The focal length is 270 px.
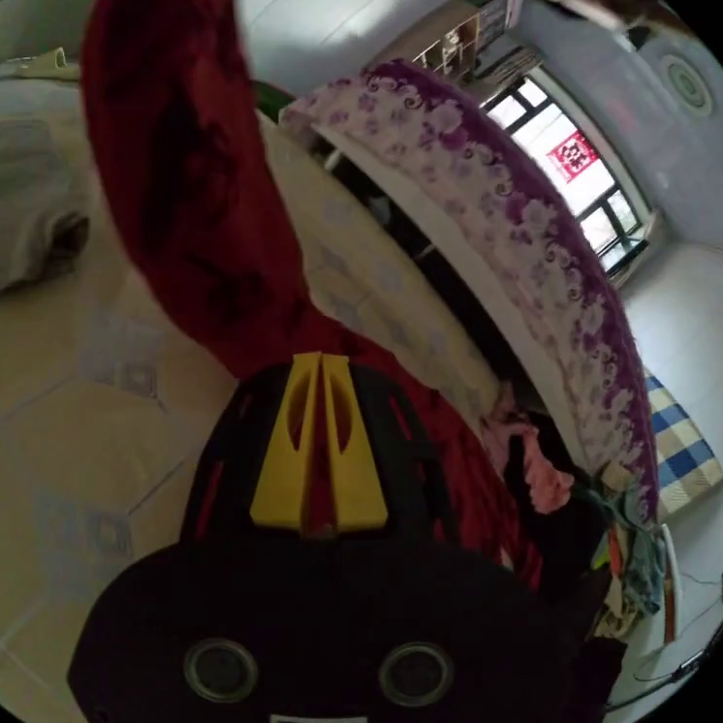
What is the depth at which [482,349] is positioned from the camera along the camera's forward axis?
2.714 ft

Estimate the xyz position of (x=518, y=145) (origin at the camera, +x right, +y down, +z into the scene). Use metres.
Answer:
(0.424, -0.548, 0.511)

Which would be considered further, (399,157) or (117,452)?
(399,157)

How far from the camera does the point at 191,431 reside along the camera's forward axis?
19.5cm

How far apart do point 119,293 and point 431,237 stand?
2.193 ft

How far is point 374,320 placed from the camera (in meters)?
0.561

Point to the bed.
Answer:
(25, 424)

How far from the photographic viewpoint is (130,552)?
0.365 feet

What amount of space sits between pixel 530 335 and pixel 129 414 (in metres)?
0.847

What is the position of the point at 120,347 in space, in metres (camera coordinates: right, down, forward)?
(-0.207, -0.011, 0.177)

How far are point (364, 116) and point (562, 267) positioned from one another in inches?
25.39

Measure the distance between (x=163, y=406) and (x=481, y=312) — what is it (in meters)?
0.793

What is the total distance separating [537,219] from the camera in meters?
0.566

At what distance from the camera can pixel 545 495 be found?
67.2 centimetres

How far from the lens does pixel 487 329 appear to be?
30.73 inches

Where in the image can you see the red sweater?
(181,142)

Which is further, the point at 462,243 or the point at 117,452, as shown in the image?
the point at 462,243

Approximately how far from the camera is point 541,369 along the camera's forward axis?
0.719m

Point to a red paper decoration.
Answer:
(573, 155)

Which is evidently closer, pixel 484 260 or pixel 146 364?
pixel 146 364
